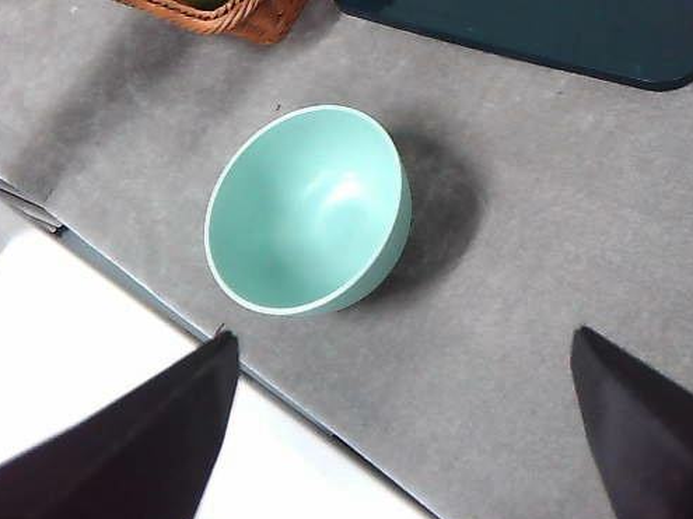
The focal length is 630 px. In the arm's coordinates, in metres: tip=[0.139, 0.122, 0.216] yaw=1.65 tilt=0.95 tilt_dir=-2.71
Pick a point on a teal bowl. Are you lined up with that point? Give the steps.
Teal bowl: pixel (311, 206)
Going straight down, the gripper lands at: (593, 459)
Gap right in the image ≈ -0.148 m
Gap up in the image ≈ 0.148 m
Image right, in the arm's axes = (cos(yaw), sin(yaw)) = (cos(1.65), sin(1.65)) = (-0.079, 0.997)
Image up, in the arm's axes = (-sin(yaw), cos(yaw)) = (-0.997, -0.079)
Move = gap right * image right + gap up * image up = -0.148 * (-0.079, 0.997) + 0.148 * (-0.997, -0.079) = (-0.136, -0.159) m
Target = tip + move = (0.139, 0.122) + (-0.136, -0.159) = (0.003, -0.037) m
Distance to move = sqrt((-0.136)^2 + (-0.159)^2) = 0.209 m
Lined up (within 0.02 m)? 0.209 >= 0.02, so no
